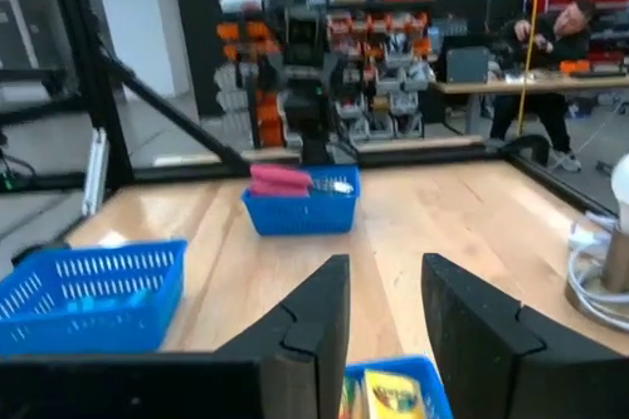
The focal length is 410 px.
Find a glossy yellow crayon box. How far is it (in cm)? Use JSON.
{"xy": [395, 404], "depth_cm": 23.5}
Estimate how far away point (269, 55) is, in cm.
56.0
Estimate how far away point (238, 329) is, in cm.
37.6
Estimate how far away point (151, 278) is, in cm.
42.0
